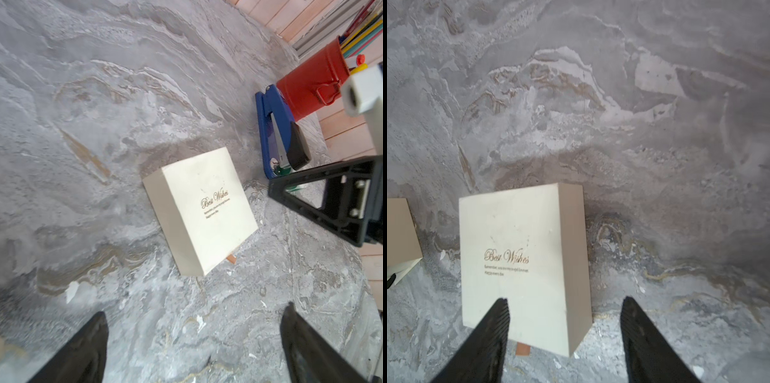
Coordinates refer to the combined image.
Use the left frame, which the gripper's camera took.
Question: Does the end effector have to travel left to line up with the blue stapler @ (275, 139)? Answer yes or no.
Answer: no

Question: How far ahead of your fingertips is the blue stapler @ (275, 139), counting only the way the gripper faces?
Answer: The blue stapler @ (275, 139) is 289 millimeters ahead.

